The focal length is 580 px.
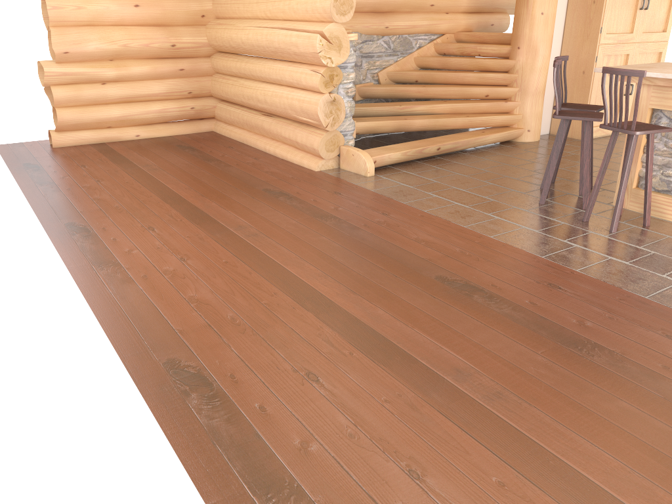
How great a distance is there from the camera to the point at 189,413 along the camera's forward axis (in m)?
2.70

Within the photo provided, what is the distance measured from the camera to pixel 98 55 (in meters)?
7.91

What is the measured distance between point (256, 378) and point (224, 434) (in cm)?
43

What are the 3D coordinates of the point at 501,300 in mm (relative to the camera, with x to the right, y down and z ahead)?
(1071, 316, 3762)

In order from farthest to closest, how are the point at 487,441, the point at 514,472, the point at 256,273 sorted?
the point at 256,273 → the point at 487,441 → the point at 514,472

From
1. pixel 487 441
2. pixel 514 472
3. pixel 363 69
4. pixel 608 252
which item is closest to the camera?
pixel 514 472

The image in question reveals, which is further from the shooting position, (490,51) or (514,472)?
(490,51)

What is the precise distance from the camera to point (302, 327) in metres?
3.45

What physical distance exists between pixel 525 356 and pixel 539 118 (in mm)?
6068

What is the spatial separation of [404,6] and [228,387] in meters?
6.88

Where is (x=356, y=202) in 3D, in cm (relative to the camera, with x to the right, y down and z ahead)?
(20, -49, 571)

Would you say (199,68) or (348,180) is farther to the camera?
(199,68)

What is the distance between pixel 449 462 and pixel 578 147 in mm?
6710

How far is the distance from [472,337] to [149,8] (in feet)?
23.1

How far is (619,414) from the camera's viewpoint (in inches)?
106

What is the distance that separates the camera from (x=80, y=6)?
765 cm

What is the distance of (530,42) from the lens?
26.1ft

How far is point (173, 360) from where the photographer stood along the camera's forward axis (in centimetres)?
311

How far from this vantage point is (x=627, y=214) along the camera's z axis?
212 inches

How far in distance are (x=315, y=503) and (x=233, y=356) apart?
3.71ft

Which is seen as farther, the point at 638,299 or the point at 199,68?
the point at 199,68

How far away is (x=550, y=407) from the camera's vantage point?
2748 millimetres

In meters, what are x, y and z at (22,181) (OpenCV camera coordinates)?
(-3.46, -0.78, 6.42)
